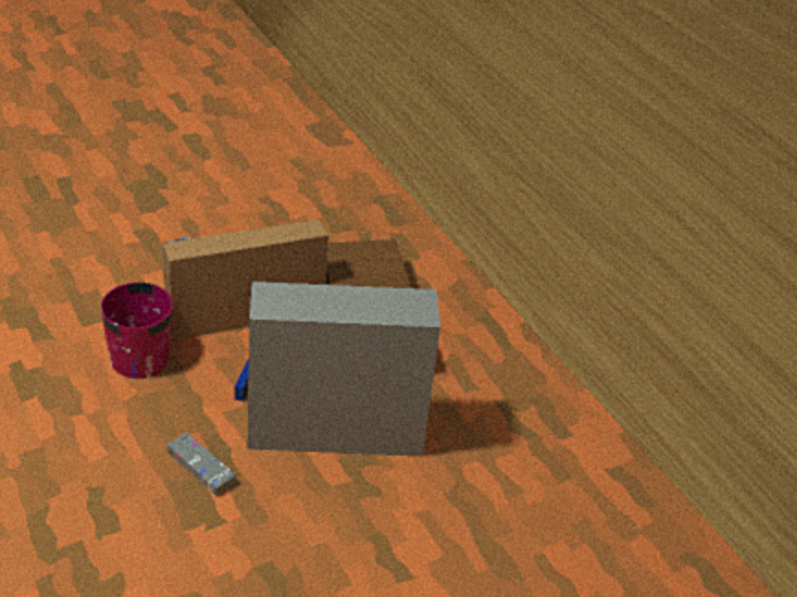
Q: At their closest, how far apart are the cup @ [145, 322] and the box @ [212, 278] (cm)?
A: 0.7 cm
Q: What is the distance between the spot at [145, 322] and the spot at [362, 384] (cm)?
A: 26.5 cm
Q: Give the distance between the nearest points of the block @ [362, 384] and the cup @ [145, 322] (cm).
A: 9.7 cm
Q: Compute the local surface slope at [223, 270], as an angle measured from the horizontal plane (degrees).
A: 90 deg
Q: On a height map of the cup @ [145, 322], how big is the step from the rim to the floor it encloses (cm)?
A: 6.8 cm
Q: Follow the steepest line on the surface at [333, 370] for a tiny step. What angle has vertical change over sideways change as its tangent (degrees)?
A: 90 deg
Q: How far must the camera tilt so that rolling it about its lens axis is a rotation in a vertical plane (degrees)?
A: 40 deg
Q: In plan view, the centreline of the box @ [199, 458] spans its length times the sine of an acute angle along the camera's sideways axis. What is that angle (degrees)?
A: 50 deg
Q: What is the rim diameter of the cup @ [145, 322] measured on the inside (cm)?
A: 6.6 cm
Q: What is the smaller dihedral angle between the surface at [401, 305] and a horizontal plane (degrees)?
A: 0 deg
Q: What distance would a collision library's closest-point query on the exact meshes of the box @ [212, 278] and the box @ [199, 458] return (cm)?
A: 14.0 cm
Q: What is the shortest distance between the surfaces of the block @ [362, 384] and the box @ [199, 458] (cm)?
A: 3.6 cm
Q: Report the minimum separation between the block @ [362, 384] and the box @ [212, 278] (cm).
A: 11.6 cm
